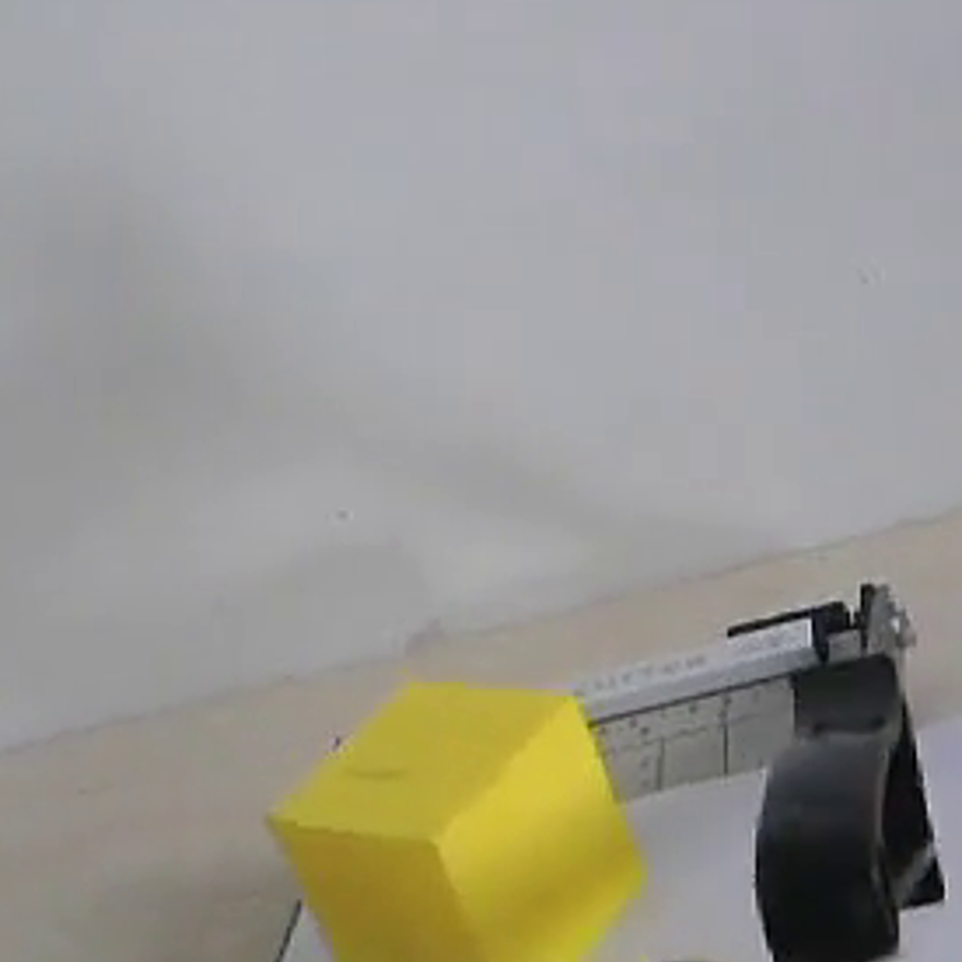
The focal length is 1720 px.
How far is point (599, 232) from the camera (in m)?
0.618
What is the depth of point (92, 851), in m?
0.651
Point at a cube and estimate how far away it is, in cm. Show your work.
Location: (460, 844)
Endpoints: (320, 920), (607, 776)
Apparent span = sqrt((607 - 320)**2 + (920 - 776)**2) = 321 px
Real span ~ 8.1 cm
Depth = focal length * real span / apparent span = 1720 * 8.1 / 321 = 43.4 cm
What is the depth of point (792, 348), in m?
0.636
